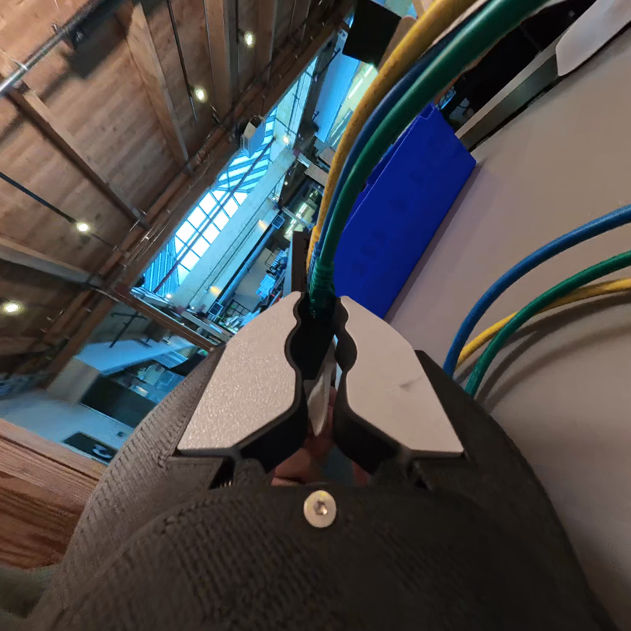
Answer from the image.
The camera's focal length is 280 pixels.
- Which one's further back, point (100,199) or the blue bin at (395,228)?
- Out of point (100,199) and the blue bin at (395,228), the one further from the camera is point (100,199).
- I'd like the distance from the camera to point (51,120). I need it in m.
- Point (51,120) sits 2.462 meters from the camera.
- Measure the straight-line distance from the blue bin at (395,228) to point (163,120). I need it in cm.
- The blue bin at (395,228) and point (163,120) are 495.7 centimeters apart.
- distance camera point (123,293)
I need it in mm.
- In this image, the depth of point (123,293) is roughly 4829 millimeters.
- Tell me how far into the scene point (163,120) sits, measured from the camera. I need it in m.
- Point (163,120) has a depth from the camera of 3.920 meters.
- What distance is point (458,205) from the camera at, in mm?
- Point (458,205) lies at roughly 345 millimeters from the camera.
